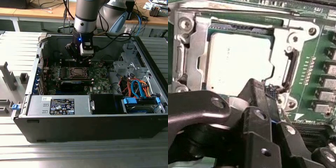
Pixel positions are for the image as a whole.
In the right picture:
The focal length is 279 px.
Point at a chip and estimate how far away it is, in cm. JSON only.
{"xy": [236, 61], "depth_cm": 18.1}
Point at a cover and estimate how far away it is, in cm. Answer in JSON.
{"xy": [280, 52], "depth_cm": 18.1}
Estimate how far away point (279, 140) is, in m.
0.117
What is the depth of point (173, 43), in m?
0.175
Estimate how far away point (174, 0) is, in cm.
16.7
